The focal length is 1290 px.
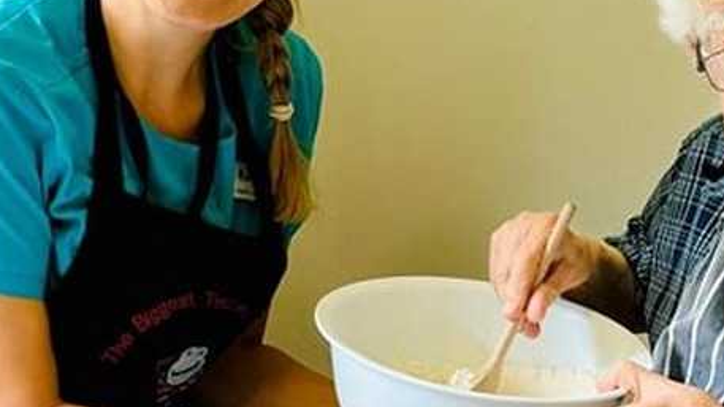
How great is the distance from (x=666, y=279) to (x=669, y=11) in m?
0.33

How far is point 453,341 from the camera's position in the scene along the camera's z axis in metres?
1.48

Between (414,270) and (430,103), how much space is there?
289 mm

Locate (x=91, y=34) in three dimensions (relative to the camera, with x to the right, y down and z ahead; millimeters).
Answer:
(-269, -170, 1332)

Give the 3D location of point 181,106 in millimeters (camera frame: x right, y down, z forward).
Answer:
(-192, -104, 1420)

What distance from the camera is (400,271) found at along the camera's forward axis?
2.12m

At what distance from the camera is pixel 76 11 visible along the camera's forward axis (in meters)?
1.34

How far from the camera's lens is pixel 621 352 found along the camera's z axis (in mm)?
1377

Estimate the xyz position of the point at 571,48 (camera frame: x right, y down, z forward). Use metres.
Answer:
(0.30, -0.23, 1.86)

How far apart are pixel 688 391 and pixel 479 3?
34.6 inches

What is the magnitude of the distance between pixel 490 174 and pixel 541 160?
9cm

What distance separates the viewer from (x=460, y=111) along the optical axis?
1.97 meters

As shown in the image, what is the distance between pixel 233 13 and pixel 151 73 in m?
0.11

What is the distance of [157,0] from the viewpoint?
4.31 ft

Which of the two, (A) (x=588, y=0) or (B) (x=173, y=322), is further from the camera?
(A) (x=588, y=0)

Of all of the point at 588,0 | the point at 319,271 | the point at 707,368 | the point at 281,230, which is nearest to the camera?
the point at 707,368

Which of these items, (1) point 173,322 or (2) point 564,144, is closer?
(1) point 173,322

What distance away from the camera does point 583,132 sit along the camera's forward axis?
1892 mm

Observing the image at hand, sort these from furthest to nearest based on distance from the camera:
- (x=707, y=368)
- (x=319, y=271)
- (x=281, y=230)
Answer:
(x=319, y=271) > (x=281, y=230) > (x=707, y=368)

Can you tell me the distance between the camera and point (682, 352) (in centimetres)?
129

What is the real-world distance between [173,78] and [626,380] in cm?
57

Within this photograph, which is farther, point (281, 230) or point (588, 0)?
point (588, 0)

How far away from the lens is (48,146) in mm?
1271
